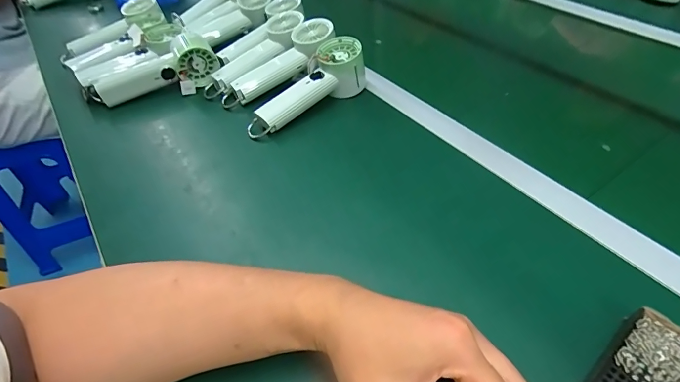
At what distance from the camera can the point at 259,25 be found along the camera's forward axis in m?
0.645

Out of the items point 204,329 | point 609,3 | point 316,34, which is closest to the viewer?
point 204,329

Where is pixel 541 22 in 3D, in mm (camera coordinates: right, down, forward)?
(493, -412, 922)

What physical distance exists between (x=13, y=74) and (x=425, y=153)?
1012mm

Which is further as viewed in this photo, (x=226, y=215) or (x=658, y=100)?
(x=658, y=100)

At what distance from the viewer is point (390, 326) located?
0.234 meters

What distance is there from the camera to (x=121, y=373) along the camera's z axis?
0.849 ft

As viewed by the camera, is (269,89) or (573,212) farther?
(269,89)

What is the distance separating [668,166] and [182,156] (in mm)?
579

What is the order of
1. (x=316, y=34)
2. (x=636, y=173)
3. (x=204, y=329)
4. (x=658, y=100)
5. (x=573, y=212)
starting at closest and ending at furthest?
(x=204, y=329)
(x=573, y=212)
(x=636, y=173)
(x=316, y=34)
(x=658, y=100)

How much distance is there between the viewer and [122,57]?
604mm

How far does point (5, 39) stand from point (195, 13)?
0.554 meters

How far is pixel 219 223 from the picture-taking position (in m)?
0.409

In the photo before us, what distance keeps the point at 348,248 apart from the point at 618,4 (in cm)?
82.4

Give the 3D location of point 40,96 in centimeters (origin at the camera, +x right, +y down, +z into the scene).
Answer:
(-74.6, -23.5, 93.9)

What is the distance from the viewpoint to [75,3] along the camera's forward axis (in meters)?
0.842

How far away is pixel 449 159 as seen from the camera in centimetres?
46.7

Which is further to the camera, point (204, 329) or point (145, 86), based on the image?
point (145, 86)

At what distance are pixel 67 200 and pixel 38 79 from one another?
78.4 centimetres

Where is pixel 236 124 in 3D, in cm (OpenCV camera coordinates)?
(-14.3, -9.3, 52.3)

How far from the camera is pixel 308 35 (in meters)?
0.551

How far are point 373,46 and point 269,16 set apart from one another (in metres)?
0.710

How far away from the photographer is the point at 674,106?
1.028 m
